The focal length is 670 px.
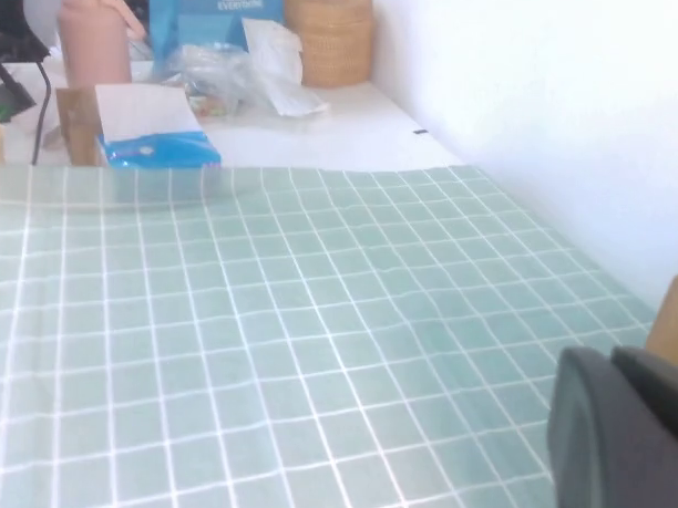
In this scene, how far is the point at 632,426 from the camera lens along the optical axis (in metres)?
0.079

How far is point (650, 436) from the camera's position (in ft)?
0.248

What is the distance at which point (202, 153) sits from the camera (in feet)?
2.428

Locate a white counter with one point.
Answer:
[322, 125]

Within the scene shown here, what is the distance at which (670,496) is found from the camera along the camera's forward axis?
58 millimetres

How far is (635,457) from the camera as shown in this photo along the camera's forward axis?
0.228ft

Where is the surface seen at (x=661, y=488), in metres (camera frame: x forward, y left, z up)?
(0.061, -0.029, -0.021)

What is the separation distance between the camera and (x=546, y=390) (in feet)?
1.550

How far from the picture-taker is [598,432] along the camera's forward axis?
0.259 ft

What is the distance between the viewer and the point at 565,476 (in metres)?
0.105
